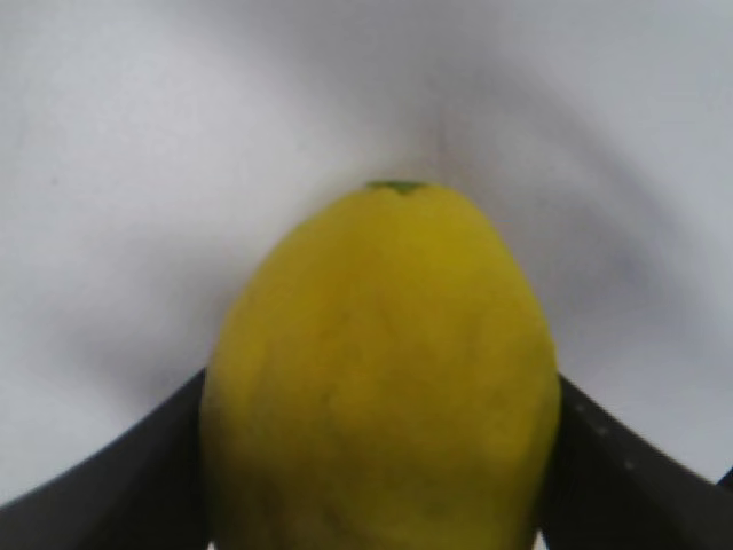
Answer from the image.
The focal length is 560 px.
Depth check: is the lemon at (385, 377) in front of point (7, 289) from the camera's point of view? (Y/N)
Y

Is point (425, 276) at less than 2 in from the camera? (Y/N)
N

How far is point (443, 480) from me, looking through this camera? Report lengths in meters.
Around 0.08 m

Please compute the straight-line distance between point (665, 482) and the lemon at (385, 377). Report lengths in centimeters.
Around 4 cm

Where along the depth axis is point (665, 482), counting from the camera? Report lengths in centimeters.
Around 8 cm

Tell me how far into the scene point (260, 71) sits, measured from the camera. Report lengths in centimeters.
Around 11 cm

